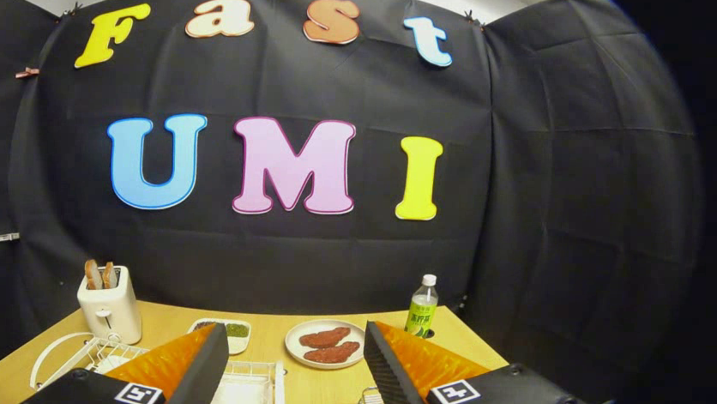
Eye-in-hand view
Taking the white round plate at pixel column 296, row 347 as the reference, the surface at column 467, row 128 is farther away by 16.4 inches.
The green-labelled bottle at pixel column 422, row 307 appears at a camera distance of 22.5 inches.
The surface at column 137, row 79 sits 22.5 inches from the camera.
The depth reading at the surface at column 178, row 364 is 3.0 inches.
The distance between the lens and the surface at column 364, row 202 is 32.8 inches.
